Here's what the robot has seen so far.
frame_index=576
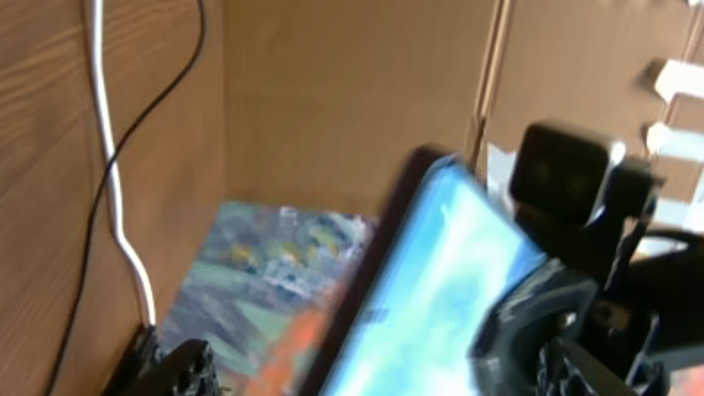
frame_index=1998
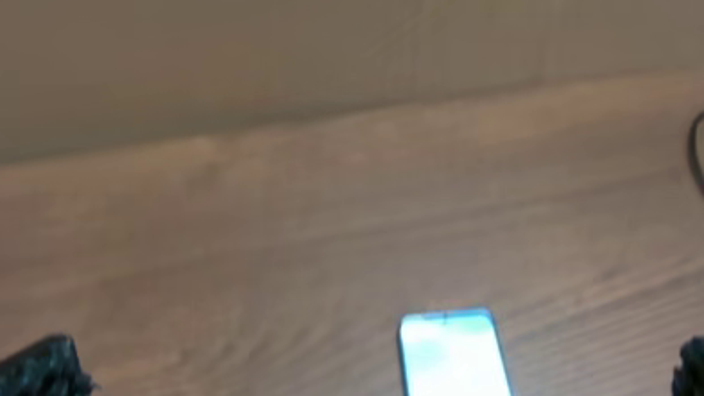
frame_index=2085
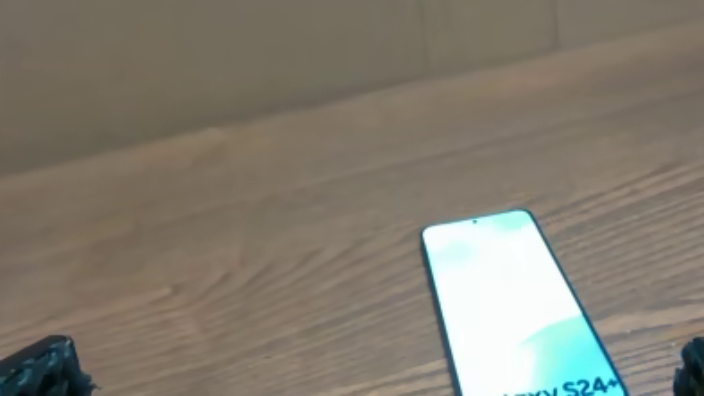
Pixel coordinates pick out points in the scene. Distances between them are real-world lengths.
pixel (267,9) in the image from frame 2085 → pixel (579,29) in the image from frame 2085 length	34 cm
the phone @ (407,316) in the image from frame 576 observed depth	15 cm
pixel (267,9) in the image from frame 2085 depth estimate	58 cm
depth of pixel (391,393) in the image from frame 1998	44 cm
